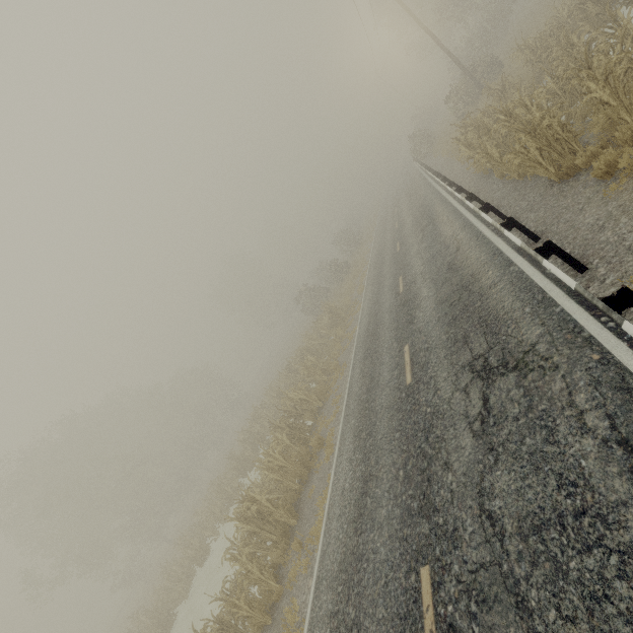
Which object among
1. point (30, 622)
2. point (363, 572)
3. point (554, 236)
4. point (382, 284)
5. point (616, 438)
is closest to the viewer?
point (616, 438)

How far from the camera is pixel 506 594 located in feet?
11.4

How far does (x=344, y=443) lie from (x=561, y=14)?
18.7 meters

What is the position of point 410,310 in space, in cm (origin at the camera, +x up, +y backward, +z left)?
(19, -1105, -320)

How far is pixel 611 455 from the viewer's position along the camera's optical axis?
11.2ft

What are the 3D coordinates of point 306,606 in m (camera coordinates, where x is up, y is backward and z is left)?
(-6.28, -7.05, 0.21)

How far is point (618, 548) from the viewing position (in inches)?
116

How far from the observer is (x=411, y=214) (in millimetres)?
21272

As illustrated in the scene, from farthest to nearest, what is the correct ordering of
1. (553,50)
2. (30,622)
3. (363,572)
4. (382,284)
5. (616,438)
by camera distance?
(30,622) → (382,284) → (553,50) → (363,572) → (616,438)

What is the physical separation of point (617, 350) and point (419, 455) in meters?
3.53

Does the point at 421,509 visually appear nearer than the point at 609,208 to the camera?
Yes

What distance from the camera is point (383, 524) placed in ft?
19.4

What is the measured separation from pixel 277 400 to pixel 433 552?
18.1 metres

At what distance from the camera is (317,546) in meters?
8.11

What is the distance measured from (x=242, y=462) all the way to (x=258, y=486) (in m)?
9.39

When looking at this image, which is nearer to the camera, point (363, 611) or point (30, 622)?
point (363, 611)

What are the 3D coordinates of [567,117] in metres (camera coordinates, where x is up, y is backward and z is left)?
(6.01, -9.74, -7.56)

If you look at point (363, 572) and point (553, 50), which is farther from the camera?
point (553, 50)

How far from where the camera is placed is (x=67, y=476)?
30543 millimetres

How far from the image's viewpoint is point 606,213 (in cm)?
586
